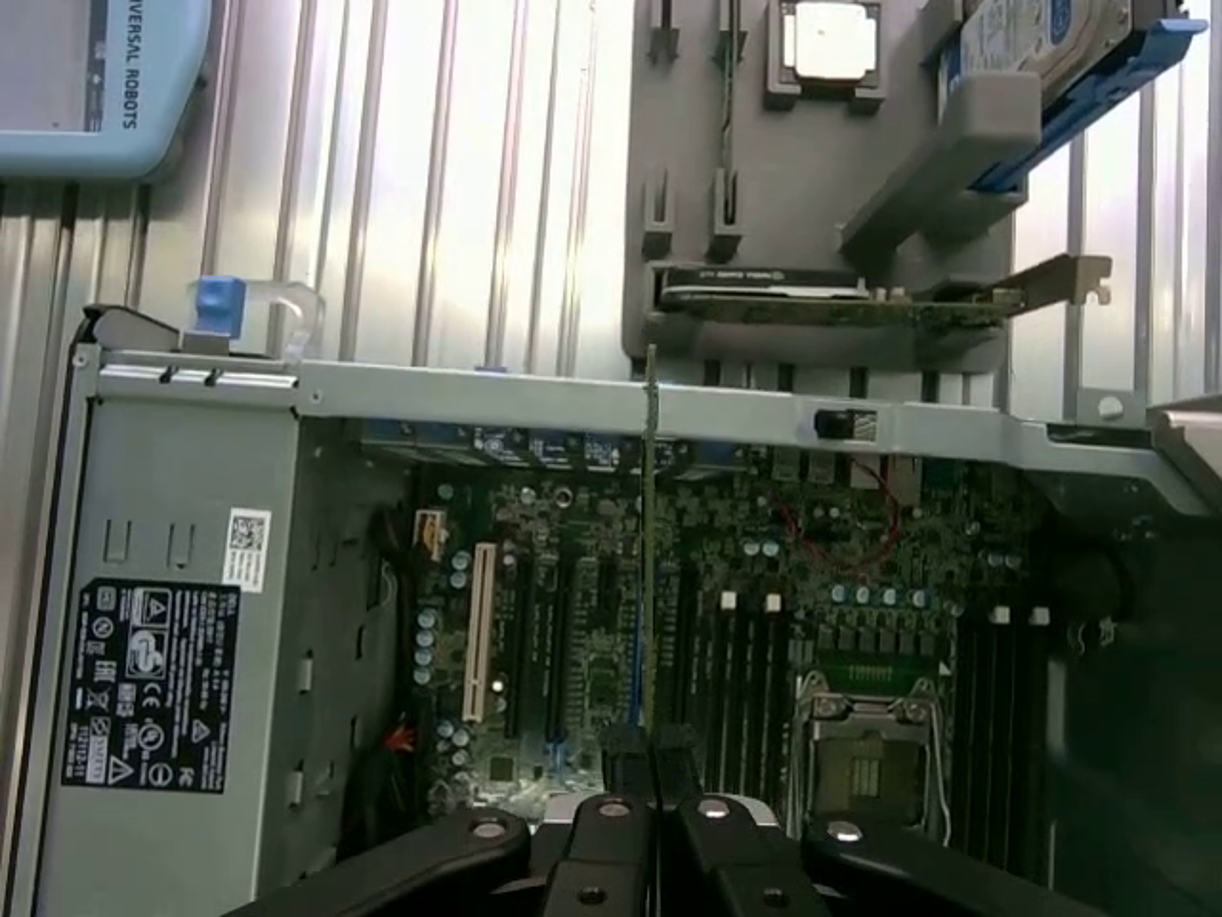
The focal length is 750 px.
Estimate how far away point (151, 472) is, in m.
0.235
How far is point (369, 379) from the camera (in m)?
0.235
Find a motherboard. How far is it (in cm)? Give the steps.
Position in the image: (816, 581)
Endpoints: (410, 623), (954, 643)
Span in pixels = sqrt((954 - 410)**2 + (643 - 623)**2) = 544 px
Actual span ~ 27.5 cm
Distance = focal length * actual span / span in pixels = 750 * 27.5 / 544 = 37.9 cm
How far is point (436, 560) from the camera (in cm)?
37.7
